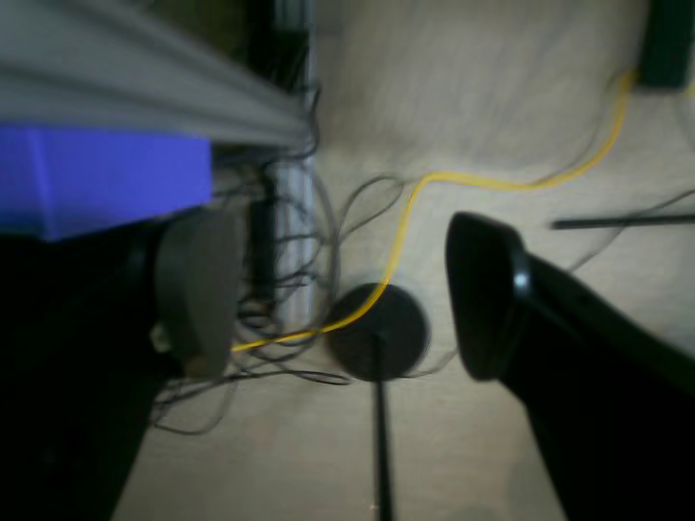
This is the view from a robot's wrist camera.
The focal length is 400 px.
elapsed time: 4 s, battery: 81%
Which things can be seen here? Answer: Two dark gripper fingers, a yellow cable, tangled dark wires, a round black base with a pole, and a blue boxy object.
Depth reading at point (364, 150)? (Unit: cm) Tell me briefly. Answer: It's about 76.9 cm away.
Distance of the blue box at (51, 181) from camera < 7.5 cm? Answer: No
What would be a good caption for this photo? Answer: Cables tangled across a pale floor, seen from a gripper.
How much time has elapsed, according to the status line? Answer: 4 seconds
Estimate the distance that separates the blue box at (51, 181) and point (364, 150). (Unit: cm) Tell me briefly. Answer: Roughly 67.4 cm in a straight line.
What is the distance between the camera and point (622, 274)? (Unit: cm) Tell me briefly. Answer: I'd estimate 81.0 cm.
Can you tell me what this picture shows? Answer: A blurry view between two dark gripper fingers shows a pale floor with a yellow cable, tangled dark wires, a round black base with a pole, and a bright blue object on the left.
